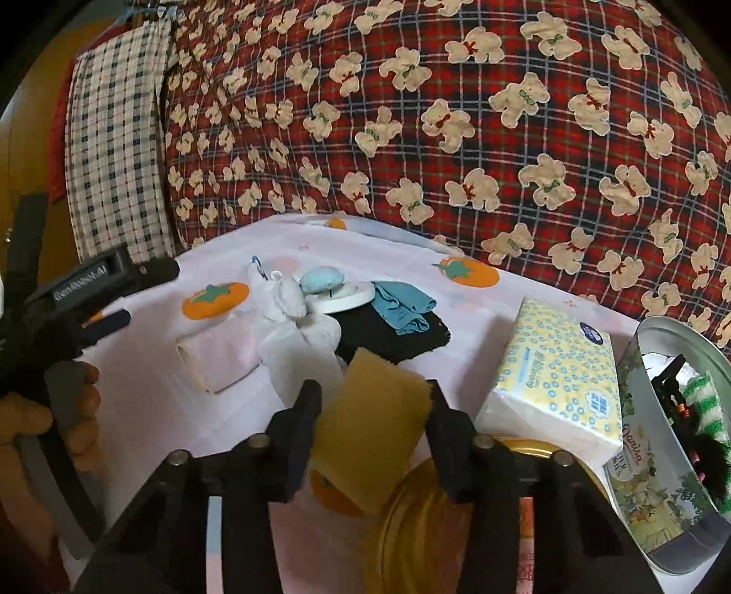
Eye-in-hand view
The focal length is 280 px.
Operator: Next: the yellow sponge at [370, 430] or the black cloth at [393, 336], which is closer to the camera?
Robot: The yellow sponge, by the look of it.
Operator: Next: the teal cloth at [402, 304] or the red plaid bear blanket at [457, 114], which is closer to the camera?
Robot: The teal cloth, by the look of it.
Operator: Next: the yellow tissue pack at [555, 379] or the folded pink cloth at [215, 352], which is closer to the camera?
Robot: The yellow tissue pack, by the look of it.
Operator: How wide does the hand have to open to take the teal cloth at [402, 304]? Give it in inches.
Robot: Around 2.0 in, I'd say.
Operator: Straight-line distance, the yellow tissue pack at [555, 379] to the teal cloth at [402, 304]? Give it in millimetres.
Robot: Roughly 135 mm in a straight line.
